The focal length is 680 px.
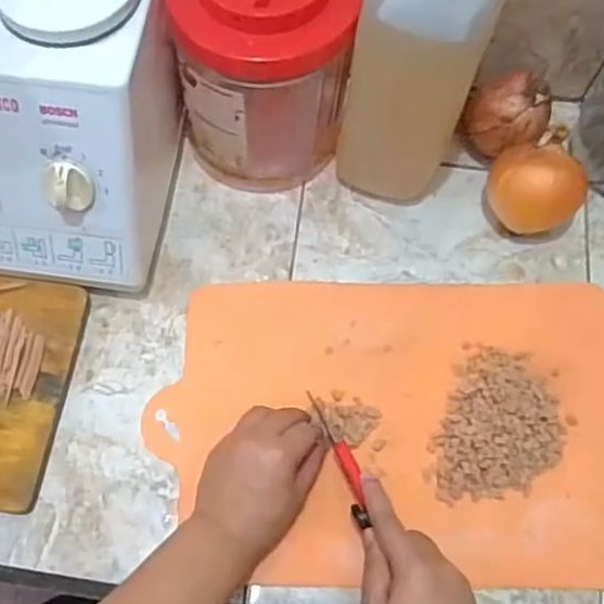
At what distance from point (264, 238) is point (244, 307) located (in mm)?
72

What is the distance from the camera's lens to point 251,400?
1.763 ft

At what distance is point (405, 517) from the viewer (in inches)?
20.41

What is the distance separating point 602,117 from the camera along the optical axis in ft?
2.01

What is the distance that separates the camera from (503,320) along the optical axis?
58.2cm

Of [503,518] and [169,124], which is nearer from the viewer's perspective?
[503,518]

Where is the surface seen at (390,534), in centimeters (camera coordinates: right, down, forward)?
(5.7, 15.3, 45.0)

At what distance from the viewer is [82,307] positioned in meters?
0.56

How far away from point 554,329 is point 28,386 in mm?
427

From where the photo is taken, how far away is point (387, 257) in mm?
604

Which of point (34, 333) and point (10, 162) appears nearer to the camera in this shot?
point (10, 162)

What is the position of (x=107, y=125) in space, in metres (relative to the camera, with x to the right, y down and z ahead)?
(-0.135, -0.121, 0.461)

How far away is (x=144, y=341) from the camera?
0.56 m

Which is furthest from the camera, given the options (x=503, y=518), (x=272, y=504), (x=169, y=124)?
(x=169, y=124)

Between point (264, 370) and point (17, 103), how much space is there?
26.9 cm

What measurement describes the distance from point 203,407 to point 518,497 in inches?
9.79

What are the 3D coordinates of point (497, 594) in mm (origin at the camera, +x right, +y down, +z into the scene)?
(138, 210, 496)

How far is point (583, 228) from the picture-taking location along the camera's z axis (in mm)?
621

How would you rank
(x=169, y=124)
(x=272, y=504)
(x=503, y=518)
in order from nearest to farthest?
1. (x=272, y=504)
2. (x=503, y=518)
3. (x=169, y=124)

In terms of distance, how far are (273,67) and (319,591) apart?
0.38 metres

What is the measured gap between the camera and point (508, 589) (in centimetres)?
49.7

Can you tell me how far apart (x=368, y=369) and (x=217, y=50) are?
0.27 metres

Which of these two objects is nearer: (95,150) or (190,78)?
(95,150)
